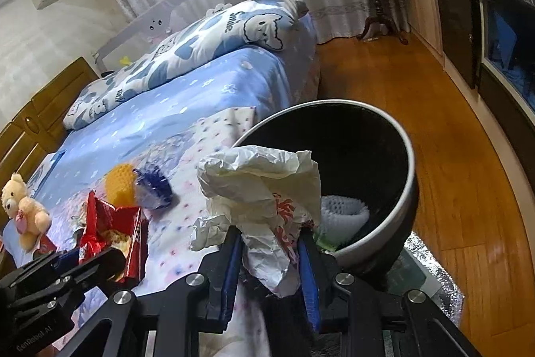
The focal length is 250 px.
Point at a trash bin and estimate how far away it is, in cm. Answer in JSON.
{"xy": [361, 151], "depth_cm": 28.4}
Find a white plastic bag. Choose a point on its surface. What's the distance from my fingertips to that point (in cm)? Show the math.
Where the fingertips would meet: pixel (268, 238), depth ≈ 12.9 cm
White plastic bag: pixel (266, 192), depth ≈ 10.8 cm
Forward = object depth − fingertip depth = 10.8 − 12.9 = -2.1 cm
Right of the fingertips ≈ -0.1 cm
Down from the fingertips ≈ -2.7 cm
Distance = √(forward² + right² + down²) = √((-2.1)² + (-0.1)² + (-2.7)²) = 3.4 cm
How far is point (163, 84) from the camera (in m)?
1.054
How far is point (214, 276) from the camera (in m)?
0.079
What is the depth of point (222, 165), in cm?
10.5
